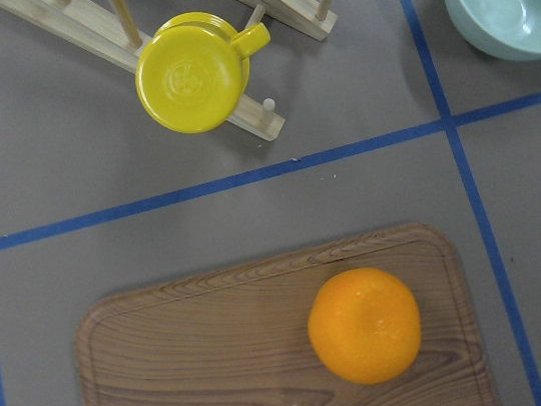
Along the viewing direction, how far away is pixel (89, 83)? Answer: 0.384 m
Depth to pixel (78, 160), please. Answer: 0.376 m
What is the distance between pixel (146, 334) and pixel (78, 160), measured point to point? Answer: 0.150 m
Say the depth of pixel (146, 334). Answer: 0.348 m
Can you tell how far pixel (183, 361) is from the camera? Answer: 0.348 m
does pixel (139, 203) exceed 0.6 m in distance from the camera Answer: Nope
